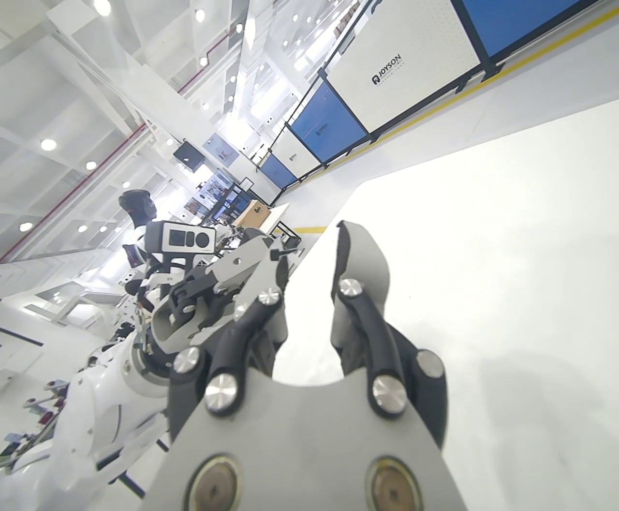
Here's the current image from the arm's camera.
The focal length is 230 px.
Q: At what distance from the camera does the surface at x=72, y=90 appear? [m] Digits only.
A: 3.19
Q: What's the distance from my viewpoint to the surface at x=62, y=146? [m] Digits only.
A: 3.56
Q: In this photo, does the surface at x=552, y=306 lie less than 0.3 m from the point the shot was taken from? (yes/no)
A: yes
